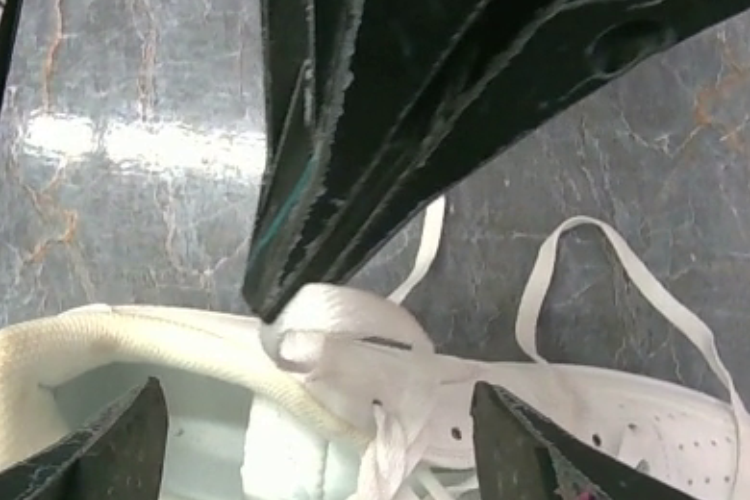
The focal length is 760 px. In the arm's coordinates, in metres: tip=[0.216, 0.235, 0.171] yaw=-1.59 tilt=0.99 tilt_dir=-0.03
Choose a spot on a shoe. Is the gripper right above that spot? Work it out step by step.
Shoe: at (320, 462)
Spot straight below the gripper: (317, 412)
Gap right in the image ≈ 0.000 m
Gap up in the image ≈ -0.015 m
Image right, in the arm's axes = (cos(yaw), sin(yaw)) = (cos(-1.59), sin(-1.59)) = (-0.019, -1.000)
Image up, in the arm's axes = (-sin(yaw), cos(yaw)) = (1.000, -0.019)
Move = gap right * image right + gap up * image up = 0.000 * (-0.019, -1.000) + (-0.015) * (1.000, -0.019) = (-0.015, 0.000) m
New position = tip + move = (0.216, 0.235) + (-0.015, 0.000) = (0.201, 0.235) m
Distance to move = sqrt((-0.015)^2 + 0.000^2) = 0.015 m
Lined up (within 0.02 m)? 0.015 < 0.02, so yes
